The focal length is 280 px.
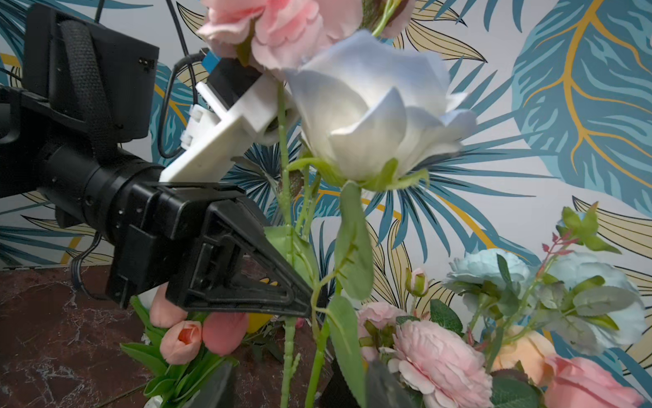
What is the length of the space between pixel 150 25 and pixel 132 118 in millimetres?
506

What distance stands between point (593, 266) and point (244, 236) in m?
0.279

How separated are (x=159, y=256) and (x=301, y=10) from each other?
132 millimetres

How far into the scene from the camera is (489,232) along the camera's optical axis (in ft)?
2.047

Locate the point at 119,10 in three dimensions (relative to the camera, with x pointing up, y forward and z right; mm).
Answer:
(336, 495, -385)

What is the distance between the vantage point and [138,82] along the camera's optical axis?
0.170 m

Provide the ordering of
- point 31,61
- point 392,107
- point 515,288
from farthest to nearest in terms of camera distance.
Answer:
point 515,288 > point 31,61 > point 392,107

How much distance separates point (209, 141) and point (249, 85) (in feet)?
0.120

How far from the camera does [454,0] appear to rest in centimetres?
70.5

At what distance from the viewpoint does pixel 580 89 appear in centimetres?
56.0

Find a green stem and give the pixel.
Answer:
(285, 171)

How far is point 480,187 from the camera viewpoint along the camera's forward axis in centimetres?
64.3

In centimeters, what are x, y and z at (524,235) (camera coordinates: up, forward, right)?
(-5.8, 58.9, 38.5)

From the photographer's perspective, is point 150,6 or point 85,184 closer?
point 85,184

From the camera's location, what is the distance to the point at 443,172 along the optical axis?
0.693m

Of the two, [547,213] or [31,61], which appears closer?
[31,61]

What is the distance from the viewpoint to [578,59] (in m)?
0.565

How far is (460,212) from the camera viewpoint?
66.2 centimetres
